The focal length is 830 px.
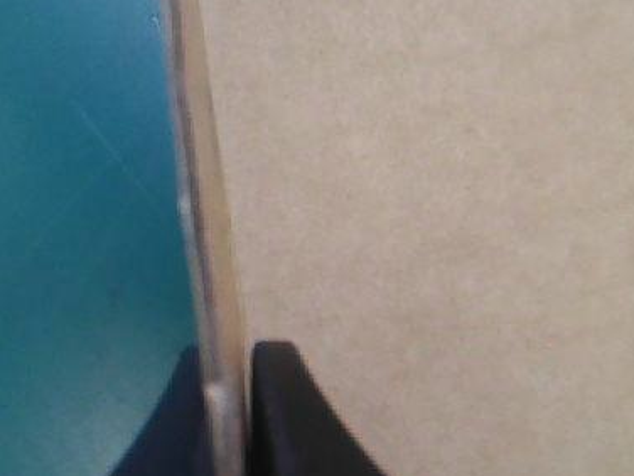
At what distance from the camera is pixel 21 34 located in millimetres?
274

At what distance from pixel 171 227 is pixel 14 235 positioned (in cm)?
5.5

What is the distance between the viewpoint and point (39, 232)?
0.924 feet

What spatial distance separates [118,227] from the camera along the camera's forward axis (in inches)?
11.05

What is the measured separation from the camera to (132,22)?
27.3cm

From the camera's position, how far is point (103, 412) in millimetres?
287

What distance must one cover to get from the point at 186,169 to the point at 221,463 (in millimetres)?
189

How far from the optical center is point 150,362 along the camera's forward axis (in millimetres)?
285

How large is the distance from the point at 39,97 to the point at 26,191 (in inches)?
1.30

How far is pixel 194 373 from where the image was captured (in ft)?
0.351

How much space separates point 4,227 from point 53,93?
50mm

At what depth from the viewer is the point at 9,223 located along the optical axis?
28.1cm

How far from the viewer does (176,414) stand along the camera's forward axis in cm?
9.5

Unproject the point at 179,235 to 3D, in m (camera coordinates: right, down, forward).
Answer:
(-0.047, -0.001, 0.281)

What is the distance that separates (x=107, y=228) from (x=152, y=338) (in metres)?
0.041

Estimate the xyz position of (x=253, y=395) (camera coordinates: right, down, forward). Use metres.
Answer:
(-0.008, 0.019, 0.103)

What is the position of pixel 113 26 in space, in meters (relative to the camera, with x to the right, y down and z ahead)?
(-0.068, -0.072, 0.273)
